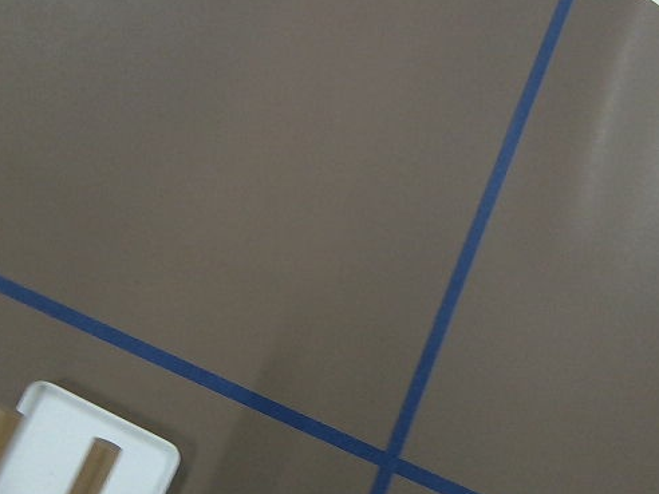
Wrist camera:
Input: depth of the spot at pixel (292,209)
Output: 43.7 centimetres
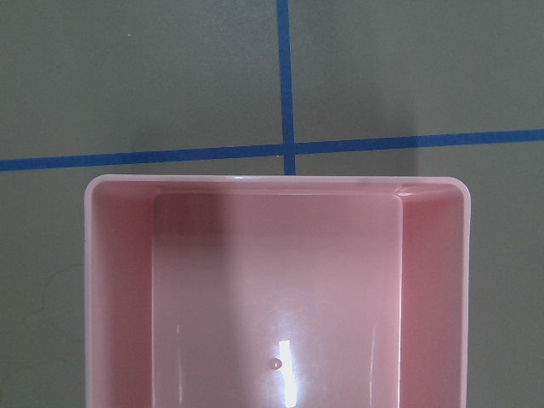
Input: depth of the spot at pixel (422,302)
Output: 30.6 centimetres
